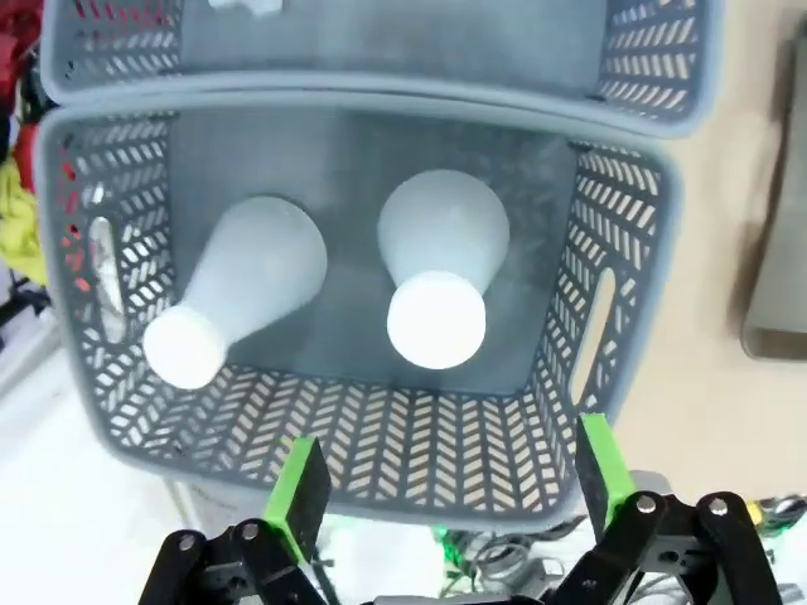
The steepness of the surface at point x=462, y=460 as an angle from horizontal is 88 degrees.
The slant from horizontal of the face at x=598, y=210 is 86 degrees.
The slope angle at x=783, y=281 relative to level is 1 degree.
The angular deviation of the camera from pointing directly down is 26 degrees.
